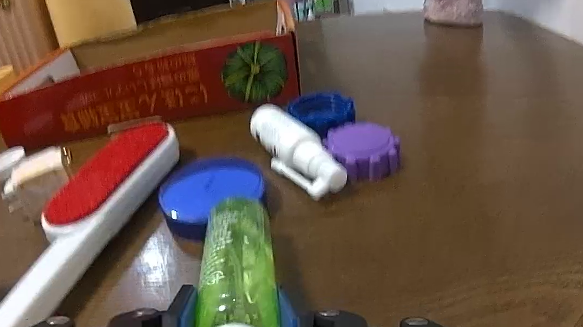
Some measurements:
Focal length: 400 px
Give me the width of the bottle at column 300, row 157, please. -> 0.035 m.
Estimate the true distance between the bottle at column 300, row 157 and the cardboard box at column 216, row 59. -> 0.140 m.
